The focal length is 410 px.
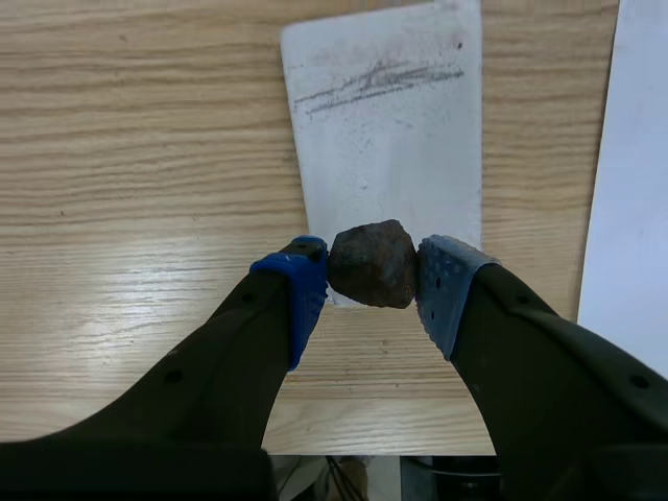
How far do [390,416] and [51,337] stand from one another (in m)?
0.168

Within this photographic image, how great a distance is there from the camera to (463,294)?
112mm

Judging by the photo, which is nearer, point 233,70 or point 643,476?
point 643,476

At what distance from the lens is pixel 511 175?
0.486 feet

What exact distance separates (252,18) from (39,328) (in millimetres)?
172

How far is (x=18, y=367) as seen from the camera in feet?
0.675

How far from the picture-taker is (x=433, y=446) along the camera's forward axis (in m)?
0.199

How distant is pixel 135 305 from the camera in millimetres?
185

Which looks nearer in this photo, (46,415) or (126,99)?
(126,99)

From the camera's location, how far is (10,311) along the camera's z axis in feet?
0.632

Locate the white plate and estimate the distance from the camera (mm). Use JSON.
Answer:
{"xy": [386, 135], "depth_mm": 134}

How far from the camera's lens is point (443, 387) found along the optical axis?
18.6 centimetres

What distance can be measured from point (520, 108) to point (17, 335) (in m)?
0.243

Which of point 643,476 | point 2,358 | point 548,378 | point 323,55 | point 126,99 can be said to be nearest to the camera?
point 643,476

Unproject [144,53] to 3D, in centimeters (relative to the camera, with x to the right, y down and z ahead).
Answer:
(-6.9, -7.3, 14.5)

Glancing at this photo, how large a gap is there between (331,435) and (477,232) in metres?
0.125

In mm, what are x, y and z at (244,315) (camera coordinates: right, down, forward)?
(-21, 13, 94)

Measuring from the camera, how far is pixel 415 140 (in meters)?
0.134
